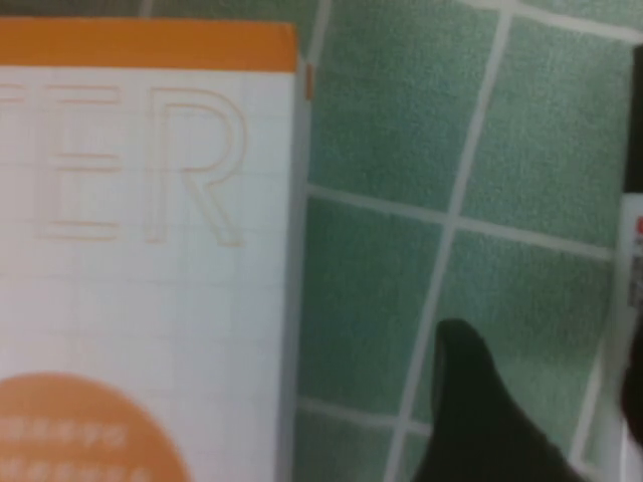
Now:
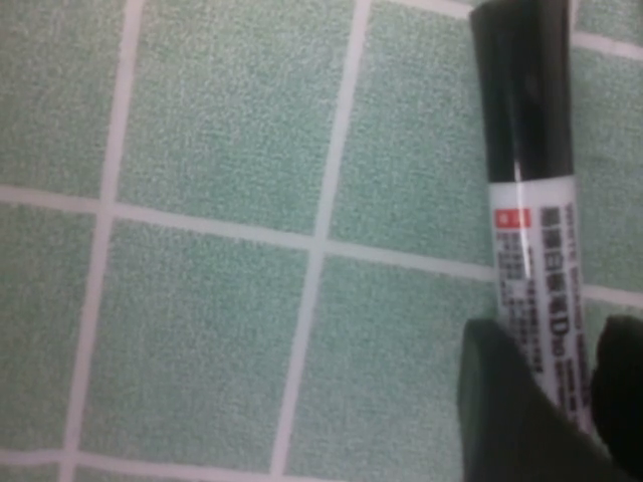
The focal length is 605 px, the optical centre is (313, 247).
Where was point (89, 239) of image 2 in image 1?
[437, 244]
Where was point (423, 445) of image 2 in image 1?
out of view
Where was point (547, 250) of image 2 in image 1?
out of view
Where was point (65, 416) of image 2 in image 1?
[404, 386]
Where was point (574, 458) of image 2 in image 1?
on the gripper
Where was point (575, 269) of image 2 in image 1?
out of view
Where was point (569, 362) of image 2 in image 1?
out of view
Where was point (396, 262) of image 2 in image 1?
out of view
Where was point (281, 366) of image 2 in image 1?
[586, 362]
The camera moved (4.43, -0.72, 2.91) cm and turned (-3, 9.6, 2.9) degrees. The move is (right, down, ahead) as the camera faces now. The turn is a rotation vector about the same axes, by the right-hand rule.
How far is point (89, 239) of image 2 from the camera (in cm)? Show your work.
Match in image 1: (437, 244)
Lens distortion: small
With the camera's turn undone = (437, 244) rotated by (3, -9.6, -2.9) degrees = (333, 209)
Parallax in x = 333 - 89 = 244 px
Pixels from centre = 333 - 313 = 20 px
Depth = (focal length * move right - pixels from centre * move ahead) / parallax = (605 * 4.43 - 20 * 2.91) / 244 = (2680.15 - 58.2) / 244 = 2621.95 / 244 = 10.7 cm
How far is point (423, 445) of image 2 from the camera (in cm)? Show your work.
Match in image 1: out of view, so can't triangulate
Estimated depth ≈ 12.3 cm
